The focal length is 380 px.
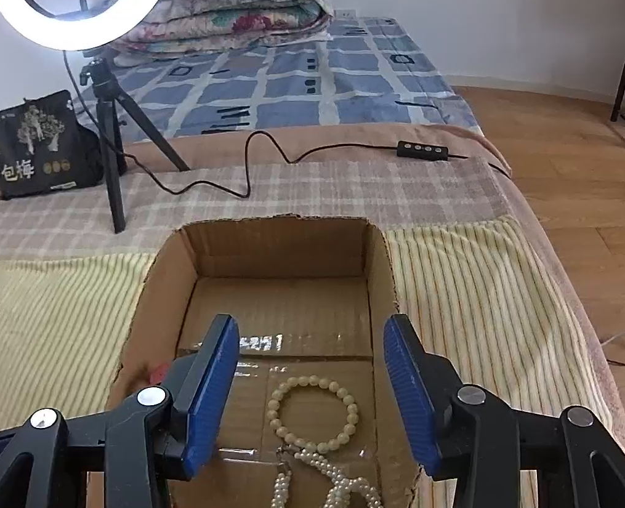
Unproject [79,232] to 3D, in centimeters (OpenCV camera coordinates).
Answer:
(-29.1, -2.2, 41.0)

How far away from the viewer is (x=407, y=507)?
0.152 m

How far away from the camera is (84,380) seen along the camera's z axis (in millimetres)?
268

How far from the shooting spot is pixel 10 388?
255mm

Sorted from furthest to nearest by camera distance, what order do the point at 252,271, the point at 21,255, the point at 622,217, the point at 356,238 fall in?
1. the point at 622,217
2. the point at 21,255
3. the point at 252,271
4. the point at 356,238

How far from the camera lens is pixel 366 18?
1.261m

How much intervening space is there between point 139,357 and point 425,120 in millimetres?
551

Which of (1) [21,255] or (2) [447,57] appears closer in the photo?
(1) [21,255]

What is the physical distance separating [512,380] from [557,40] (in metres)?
1.759

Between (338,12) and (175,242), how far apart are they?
4.657 ft

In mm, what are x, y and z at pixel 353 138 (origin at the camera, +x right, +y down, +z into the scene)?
(58, -163, 518)

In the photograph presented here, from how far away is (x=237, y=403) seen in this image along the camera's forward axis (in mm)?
254

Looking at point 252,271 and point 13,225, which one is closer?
point 252,271

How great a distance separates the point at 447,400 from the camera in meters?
0.080

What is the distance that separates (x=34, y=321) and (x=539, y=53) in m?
1.936

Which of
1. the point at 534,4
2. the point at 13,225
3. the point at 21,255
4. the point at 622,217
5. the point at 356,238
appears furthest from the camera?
the point at 534,4

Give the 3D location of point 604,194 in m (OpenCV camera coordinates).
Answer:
(0.912, -0.167, 0.916)

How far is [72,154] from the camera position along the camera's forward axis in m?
0.445

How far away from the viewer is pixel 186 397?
8.1 centimetres

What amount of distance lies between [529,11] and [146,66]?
1.557 meters

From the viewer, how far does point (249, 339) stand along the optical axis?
0.951 ft

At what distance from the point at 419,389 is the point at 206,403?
0.052 metres

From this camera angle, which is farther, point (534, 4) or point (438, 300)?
point (534, 4)
